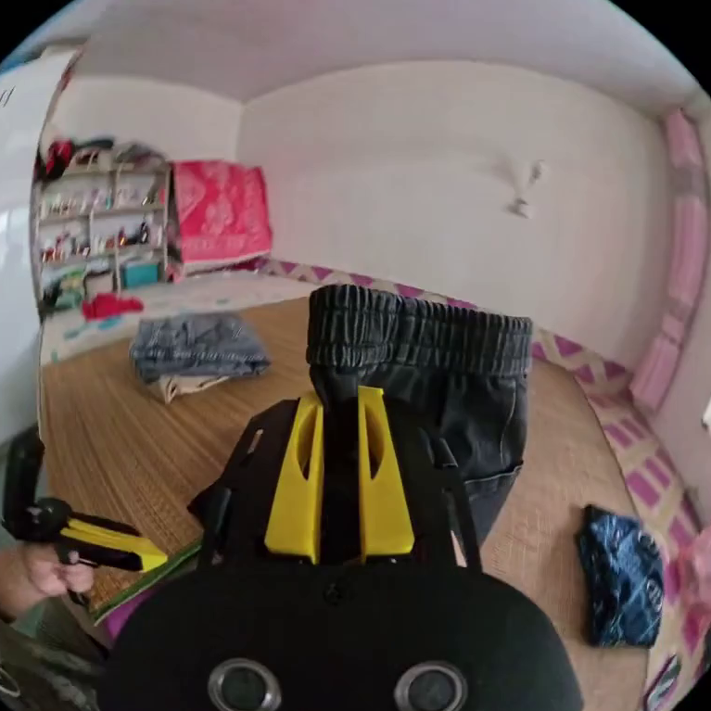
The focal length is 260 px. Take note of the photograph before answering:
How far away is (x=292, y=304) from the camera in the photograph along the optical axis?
2370 mm

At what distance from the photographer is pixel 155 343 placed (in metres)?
0.82

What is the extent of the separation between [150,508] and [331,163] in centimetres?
371.7

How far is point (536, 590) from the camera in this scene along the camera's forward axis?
15.12 inches

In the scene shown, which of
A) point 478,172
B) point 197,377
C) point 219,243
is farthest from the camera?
point 219,243

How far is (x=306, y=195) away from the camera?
3186 mm

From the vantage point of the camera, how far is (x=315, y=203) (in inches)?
124.70

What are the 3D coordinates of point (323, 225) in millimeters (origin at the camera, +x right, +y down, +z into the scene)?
(-392, -1692, 3208)

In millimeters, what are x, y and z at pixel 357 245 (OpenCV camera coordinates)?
(29, -1342, 3073)

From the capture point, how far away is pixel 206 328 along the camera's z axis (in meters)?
1.03

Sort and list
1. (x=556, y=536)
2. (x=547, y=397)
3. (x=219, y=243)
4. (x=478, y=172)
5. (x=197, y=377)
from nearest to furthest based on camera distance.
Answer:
(x=556, y=536) → (x=197, y=377) → (x=547, y=397) → (x=478, y=172) → (x=219, y=243)

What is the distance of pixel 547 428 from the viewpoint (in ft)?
3.65

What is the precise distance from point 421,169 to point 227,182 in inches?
100.91

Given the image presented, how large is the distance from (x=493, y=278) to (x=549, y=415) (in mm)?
1642

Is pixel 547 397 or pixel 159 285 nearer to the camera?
pixel 547 397

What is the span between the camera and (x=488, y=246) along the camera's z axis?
235.2cm

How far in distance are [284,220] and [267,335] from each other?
269.5 centimetres

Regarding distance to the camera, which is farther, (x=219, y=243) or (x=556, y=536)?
(x=219, y=243)

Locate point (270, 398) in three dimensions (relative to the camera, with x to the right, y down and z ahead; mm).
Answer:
(-329, 159, 966)

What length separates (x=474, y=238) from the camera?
240.3cm

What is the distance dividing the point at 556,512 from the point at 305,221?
149.95 inches

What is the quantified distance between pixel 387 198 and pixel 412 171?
426mm

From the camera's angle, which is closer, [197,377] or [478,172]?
[197,377]
